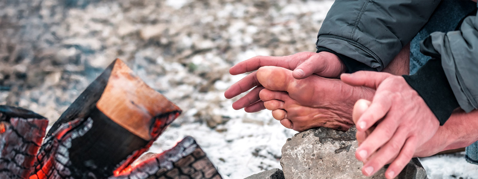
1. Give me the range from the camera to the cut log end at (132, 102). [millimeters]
The depth is 718 mm.
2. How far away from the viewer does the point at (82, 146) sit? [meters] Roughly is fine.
Somewhere near 0.71 m.
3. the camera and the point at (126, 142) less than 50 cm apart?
no
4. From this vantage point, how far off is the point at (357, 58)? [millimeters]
The point at (357, 58) sits about 825 mm away.
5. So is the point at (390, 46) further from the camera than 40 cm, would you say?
yes
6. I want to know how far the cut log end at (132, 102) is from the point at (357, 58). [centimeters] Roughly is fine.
Around 40 cm, point to point.
